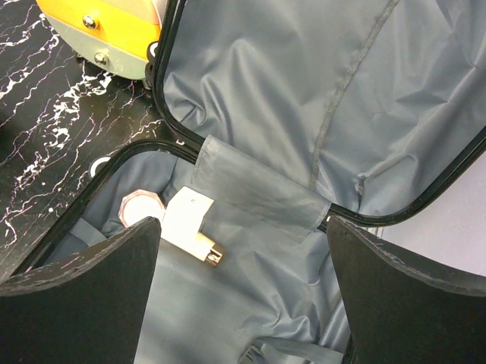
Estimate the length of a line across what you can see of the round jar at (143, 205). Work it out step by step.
Real span: about 6.4 cm
Opposite edges: (118, 210), (162, 203)
Span in the image = sqrt((162 - 118)^2 + (210 - 203)^2) = 45 px
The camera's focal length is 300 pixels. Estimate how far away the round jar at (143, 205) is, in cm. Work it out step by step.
Depth = focal length * real span / span in the image = 300 * 6.4 / 45 = 42.7 cm
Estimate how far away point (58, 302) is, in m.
0.069
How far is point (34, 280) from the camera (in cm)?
7.1
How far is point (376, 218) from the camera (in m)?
0.435
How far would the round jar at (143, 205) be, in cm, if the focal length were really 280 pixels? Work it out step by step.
Depth = focal length * real span / span in the image = 280 * 6.4 / 45 = 39.8 cm
